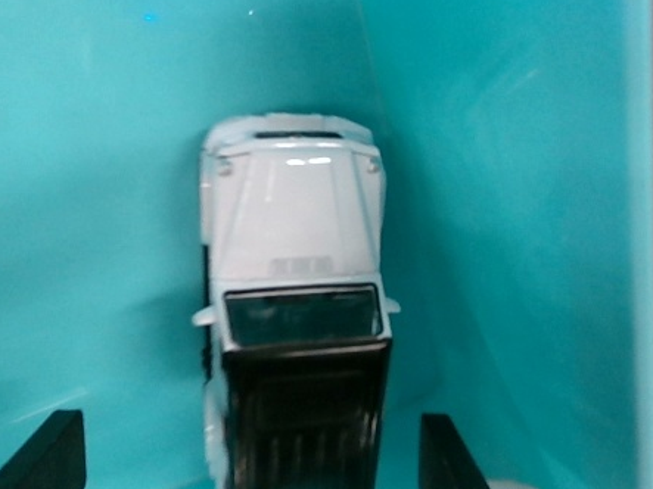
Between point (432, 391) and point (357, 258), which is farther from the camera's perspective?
point (432, 391)

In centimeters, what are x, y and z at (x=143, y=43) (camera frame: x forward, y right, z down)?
(15.1, -5.0, -5.5)

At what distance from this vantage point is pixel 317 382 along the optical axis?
5.81 inches

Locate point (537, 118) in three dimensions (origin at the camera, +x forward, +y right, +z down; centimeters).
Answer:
(10.9, 4.0, -2.4)

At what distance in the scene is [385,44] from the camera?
0.16 meters

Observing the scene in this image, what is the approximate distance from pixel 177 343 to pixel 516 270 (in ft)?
0.37

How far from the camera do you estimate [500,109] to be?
0.12 m

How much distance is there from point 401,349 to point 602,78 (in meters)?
0.14

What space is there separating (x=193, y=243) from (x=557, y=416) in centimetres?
11.3

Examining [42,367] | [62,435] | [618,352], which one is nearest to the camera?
[618,352]

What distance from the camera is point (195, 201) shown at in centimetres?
17.4

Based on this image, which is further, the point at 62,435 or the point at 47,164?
the point at 47,164

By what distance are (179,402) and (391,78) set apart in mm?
132

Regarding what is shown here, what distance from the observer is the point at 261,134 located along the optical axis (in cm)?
14.9

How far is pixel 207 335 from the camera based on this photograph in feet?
0.60

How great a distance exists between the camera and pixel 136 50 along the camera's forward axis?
0.497 feet

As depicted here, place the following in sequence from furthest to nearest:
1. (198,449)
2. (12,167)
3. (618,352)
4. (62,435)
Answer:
(198,449)
(12,167)
(62,435)
(618,352)

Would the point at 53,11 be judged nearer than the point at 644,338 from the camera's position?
No

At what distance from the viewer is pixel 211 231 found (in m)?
0.15

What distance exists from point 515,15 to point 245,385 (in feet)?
0.33

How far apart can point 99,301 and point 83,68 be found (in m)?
0.07

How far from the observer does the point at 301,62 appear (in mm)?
164

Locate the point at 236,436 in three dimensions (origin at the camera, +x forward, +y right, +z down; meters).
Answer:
(0.148, -0.023, 0.050)
